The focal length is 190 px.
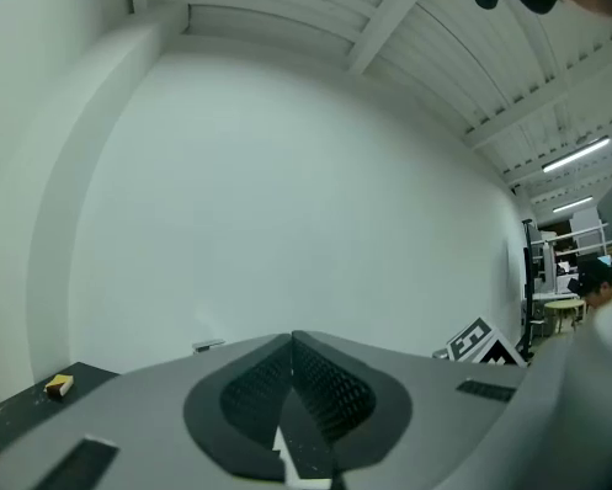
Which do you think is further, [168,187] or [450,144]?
[450,144]

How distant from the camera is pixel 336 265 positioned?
81.2 cm

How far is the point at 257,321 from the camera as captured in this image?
2.111 feet

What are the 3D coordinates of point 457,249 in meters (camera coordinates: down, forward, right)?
(0.039, 1.258, 1.194)

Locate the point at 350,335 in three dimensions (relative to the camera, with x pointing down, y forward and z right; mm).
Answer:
(401, 773, 199)

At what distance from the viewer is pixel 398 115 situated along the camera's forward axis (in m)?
1.340

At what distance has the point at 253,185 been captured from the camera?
0.733 metres

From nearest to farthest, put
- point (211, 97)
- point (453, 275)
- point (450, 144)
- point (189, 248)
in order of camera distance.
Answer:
point (189, 248)
point (211, 97)
point (453, 275)
point (450, 144)

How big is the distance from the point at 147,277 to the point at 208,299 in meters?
0.240

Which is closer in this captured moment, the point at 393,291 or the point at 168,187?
the point at 168,187

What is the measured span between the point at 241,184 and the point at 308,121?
56.2 cm

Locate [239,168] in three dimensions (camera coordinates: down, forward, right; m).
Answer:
(-0.329, 0.724, -0.280)

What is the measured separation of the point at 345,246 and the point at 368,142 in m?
0.739

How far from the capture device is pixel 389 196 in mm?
1036

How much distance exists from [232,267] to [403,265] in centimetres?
87.5

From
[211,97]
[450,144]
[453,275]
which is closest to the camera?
[211,97]

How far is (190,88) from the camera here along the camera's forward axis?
695 mm

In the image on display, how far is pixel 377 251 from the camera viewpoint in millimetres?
918

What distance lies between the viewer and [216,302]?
1.973 feet

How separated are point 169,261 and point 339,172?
868mm

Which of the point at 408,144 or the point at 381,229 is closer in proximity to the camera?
the point at 381,229

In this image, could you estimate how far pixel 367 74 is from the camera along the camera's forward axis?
135.4 cm

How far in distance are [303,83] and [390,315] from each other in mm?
1498
